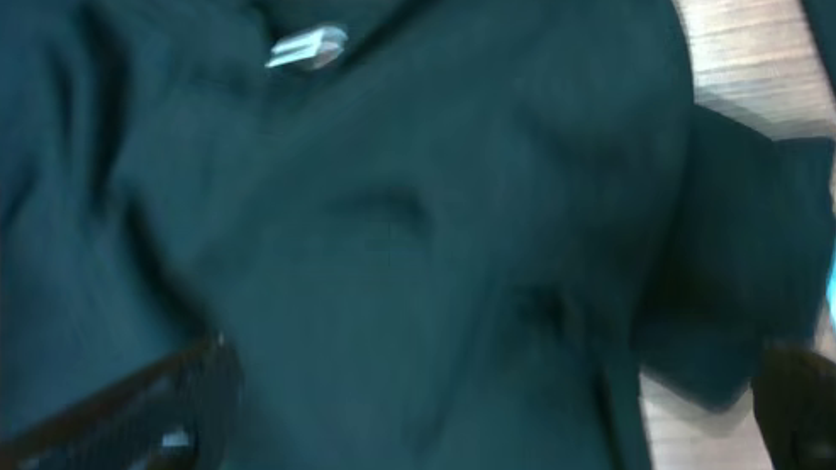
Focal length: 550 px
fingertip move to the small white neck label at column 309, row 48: Left by 0.101 m / up by 0.005 m / forward by 0.221 m.
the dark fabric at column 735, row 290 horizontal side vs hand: Right.
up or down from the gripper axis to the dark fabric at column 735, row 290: Down.
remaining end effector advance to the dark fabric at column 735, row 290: 0.125 m.
